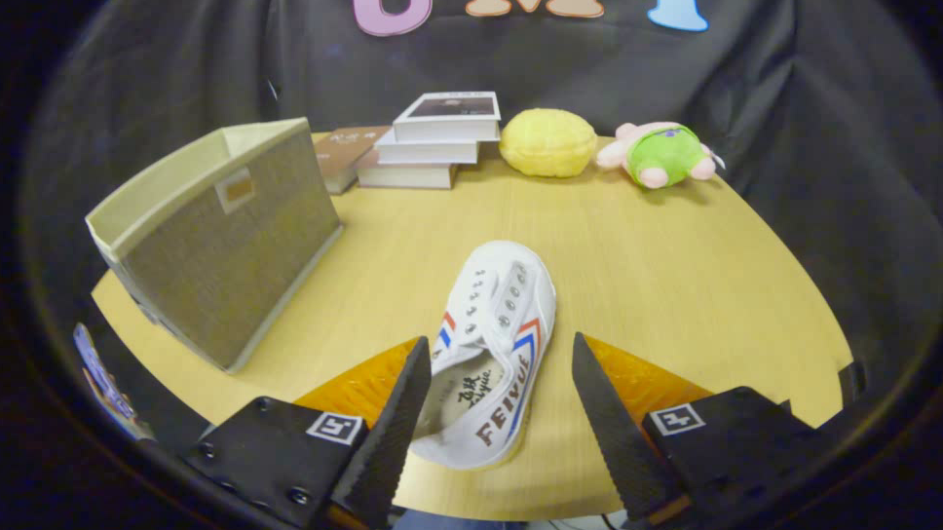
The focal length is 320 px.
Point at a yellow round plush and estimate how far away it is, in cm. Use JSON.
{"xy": [547, 142], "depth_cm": 50.2}
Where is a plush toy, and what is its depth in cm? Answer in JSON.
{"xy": [660, 152], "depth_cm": 45.4}
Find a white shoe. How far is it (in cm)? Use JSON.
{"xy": [491, 342], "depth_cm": 20.2}
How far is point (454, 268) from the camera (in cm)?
36.6
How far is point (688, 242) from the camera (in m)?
0.397
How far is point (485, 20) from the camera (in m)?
0.757
